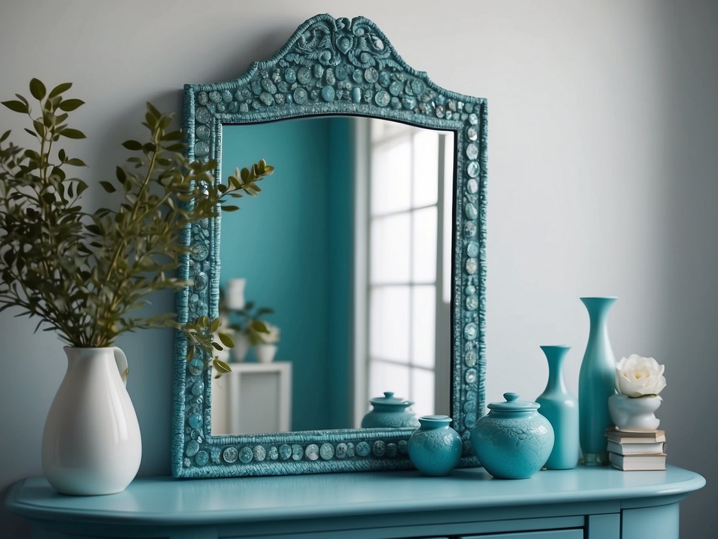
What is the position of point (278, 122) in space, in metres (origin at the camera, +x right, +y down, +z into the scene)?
(-0.21, -0.39, 1.99)

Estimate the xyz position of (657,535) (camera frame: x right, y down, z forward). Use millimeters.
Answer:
(751, 668, 1907)

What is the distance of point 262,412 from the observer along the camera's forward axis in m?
1.95

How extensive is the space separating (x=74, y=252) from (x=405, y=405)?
0.96 meters

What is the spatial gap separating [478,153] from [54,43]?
1.16 meters

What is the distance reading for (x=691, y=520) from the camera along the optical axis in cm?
241

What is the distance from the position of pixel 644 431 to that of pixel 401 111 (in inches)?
43.0

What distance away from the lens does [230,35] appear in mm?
2015

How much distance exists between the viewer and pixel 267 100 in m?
1.96

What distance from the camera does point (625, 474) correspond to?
2.01 metres

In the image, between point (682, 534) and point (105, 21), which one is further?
point (682, 534)

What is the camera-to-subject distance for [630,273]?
2.38 m

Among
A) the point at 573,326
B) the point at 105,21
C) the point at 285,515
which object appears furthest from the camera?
the point at 573,326

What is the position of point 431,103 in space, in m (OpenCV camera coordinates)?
(0.20, -0.46, 2.10)

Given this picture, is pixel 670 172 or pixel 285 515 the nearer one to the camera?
pixel 285 515

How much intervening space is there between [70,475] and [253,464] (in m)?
0.45

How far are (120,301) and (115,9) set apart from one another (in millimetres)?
788

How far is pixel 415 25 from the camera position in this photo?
216 cm

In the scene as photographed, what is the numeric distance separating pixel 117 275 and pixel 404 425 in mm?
872

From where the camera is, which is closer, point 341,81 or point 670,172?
point 341,81

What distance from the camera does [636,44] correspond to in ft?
7.88

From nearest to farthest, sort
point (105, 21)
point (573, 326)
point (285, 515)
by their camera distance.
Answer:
point (285, 515) → point (105, 21) → point (573, 326)

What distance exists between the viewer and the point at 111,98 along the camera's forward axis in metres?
1.93
